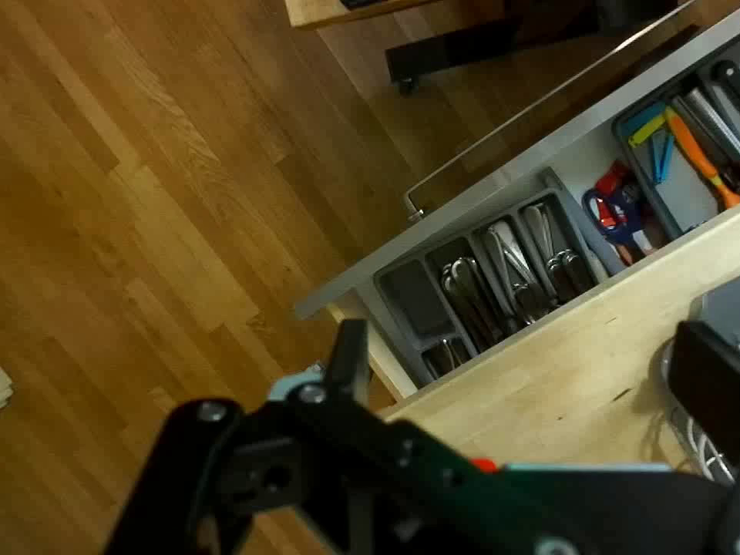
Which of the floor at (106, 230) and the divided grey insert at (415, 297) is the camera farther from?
The floor
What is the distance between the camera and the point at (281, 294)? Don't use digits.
One hundred fifty-nine centimetres
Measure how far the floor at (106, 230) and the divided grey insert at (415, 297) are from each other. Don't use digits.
One hundred twenty-two centimetres
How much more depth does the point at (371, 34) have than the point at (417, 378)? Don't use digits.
Sixty-two centimetres
